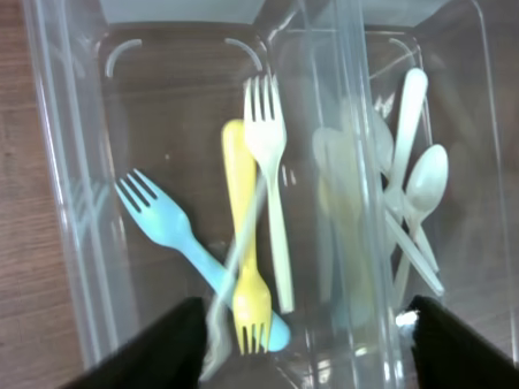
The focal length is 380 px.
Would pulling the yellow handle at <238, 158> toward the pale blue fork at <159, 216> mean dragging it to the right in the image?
no

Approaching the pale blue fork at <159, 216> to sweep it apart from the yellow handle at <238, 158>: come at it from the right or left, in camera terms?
right

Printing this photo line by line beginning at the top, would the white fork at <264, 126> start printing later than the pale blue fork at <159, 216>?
no

